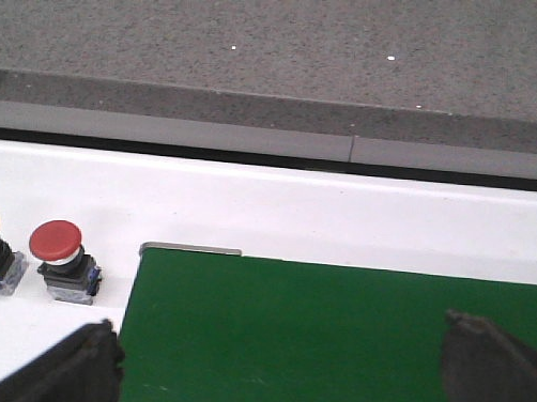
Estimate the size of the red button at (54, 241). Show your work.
Actual size: about 3.7 cm
Edges: (30, 241), (80, 241)
Size in the image = 80 - 30 = 50 px
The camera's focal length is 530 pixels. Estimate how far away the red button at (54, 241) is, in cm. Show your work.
Distance = focal length * actual size / size in the image = 530 * 3.7 / 50 = 39.2 cm
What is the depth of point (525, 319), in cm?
39.9
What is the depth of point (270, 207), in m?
0.535
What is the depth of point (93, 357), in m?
0.097
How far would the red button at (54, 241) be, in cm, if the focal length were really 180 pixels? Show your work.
Distance = focal length * actual size / size in the image = 180 * 3.7 / 50 = 13.3 cm
